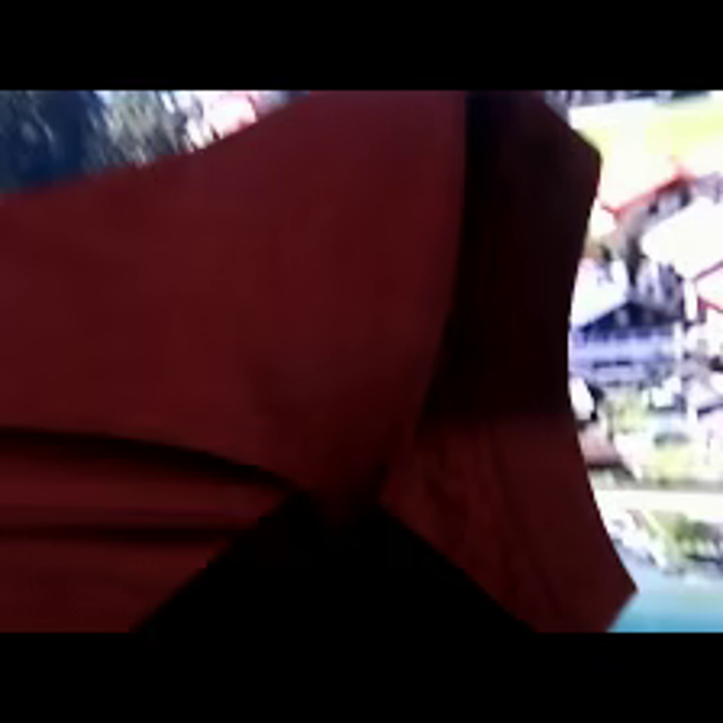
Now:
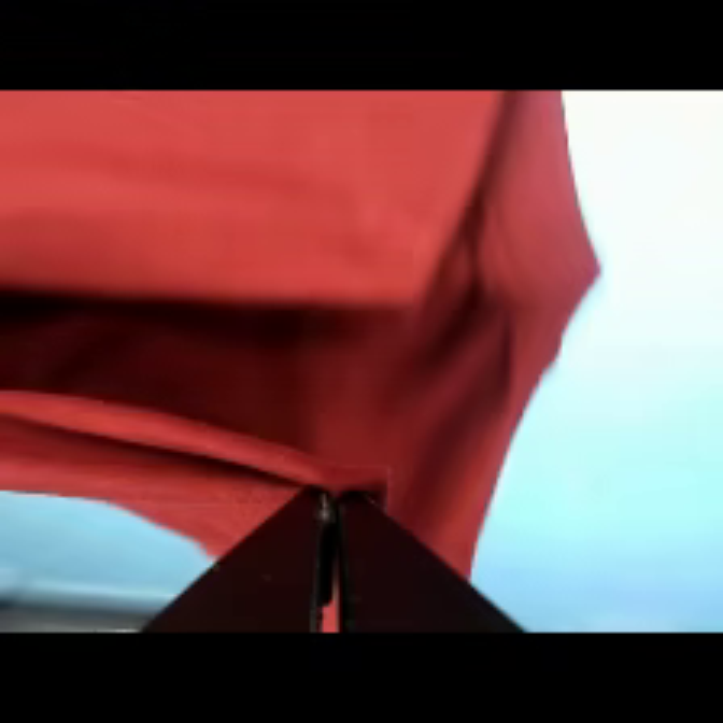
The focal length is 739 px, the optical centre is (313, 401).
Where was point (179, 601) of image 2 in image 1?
on the gripper
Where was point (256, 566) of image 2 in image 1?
on the gripper
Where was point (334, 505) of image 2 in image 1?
on the gripper
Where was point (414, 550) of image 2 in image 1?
on the gripper
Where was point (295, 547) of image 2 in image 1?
on the gripper
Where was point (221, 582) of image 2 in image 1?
on the gripper
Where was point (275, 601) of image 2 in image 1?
on the gripper
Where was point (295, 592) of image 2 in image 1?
on the gripper
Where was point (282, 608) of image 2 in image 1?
on the gripper
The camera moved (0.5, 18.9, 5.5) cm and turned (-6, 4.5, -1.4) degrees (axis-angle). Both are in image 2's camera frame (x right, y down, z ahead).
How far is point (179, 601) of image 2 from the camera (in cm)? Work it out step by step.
In image 1: it moves with the camera, so can't triangulate
Estimated depth ≈ 10.7 cm
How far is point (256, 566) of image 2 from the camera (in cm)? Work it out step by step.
In image 1: it moves with the camera, so can't triangulate
Estimated depth ≈ 11.9 cm
